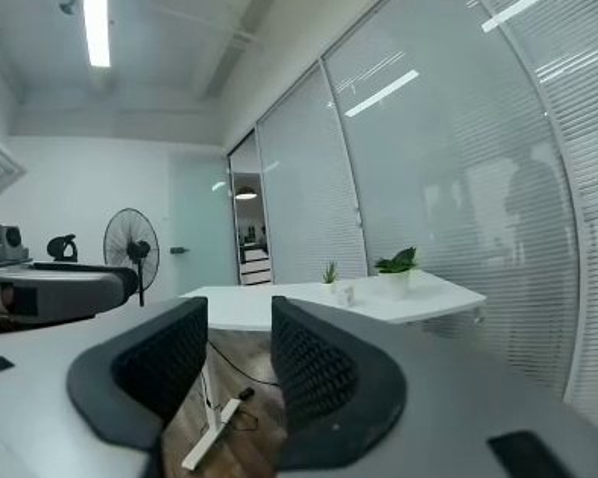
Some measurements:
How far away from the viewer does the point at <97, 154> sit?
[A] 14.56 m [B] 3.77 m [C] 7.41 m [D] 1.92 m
[D]

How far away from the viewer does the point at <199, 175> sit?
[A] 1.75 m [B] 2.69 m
[B]

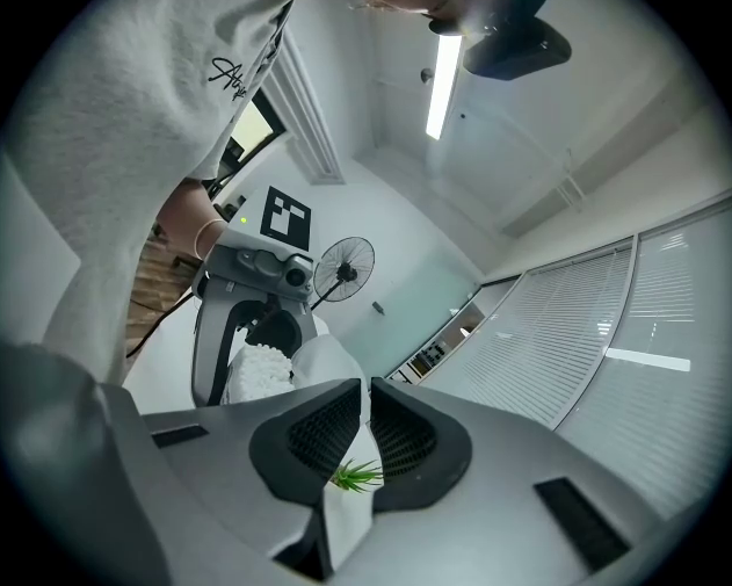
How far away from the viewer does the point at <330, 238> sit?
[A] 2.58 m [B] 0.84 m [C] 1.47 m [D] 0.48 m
[A]

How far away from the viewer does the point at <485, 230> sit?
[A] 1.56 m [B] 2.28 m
[B]

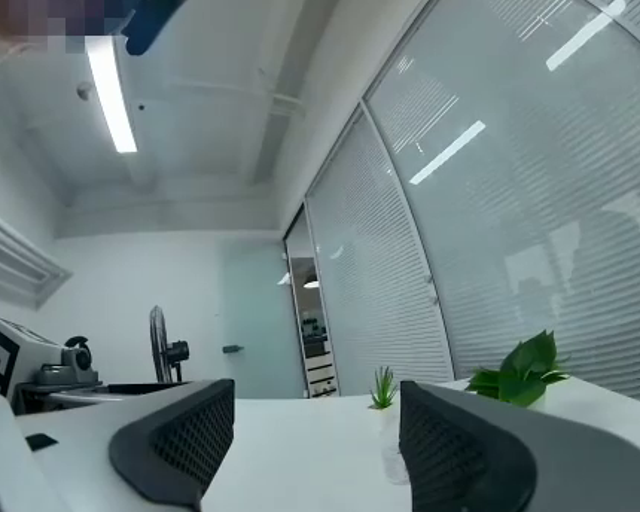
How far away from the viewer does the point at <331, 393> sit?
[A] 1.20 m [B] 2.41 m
[B]

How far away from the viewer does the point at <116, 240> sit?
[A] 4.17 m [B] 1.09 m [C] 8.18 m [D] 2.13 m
[D]

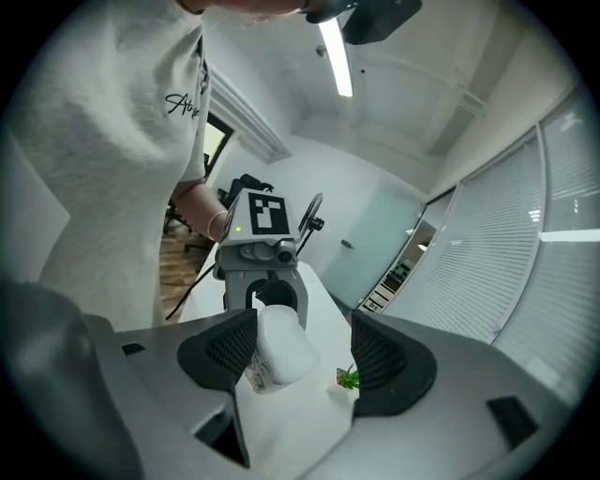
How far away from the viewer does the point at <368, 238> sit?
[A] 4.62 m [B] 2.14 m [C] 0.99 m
[B]

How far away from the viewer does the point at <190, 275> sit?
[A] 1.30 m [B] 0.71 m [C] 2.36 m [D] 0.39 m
[A]

